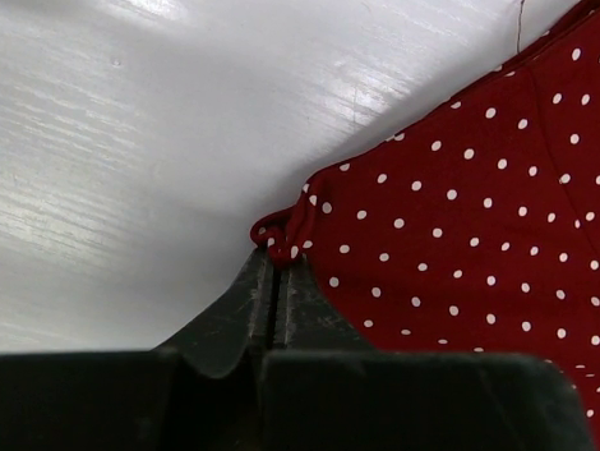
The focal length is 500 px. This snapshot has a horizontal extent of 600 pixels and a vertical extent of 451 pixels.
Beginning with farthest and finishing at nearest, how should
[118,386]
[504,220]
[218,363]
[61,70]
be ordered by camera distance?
1. [504,220]
2. [61,70]
3. [218,363]
4. [118,386]

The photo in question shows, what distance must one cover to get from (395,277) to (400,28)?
0.070 metres

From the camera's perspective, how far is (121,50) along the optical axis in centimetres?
12.3

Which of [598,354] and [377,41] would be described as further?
[598,354]

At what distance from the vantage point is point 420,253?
14.5 cm

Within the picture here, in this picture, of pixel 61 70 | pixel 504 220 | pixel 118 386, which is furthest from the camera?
pixel 504 220

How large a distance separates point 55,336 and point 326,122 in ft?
0.320

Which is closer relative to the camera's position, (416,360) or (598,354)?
(416,360)

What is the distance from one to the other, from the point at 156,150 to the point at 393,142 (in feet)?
0.213

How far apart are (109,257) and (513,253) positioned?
0.389 ft

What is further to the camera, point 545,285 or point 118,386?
point 545,285

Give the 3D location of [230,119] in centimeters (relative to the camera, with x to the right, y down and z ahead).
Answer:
(-1.9, -2.8, 13.2)

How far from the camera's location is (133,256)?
0.139 meters

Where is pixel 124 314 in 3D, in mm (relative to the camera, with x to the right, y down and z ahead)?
(-50, 26, 144)

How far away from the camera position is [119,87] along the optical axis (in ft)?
0.411

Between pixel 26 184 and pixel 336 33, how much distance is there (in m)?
0.090

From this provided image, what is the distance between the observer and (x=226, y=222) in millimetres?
141

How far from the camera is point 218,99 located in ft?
0.427

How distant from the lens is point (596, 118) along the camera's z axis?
0.145 meters

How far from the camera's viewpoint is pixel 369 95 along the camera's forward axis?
0.137m

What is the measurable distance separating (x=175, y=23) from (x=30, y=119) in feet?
0.144

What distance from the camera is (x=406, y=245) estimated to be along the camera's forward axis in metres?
0.144

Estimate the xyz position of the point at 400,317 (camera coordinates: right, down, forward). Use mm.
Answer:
(30, 28, 151)
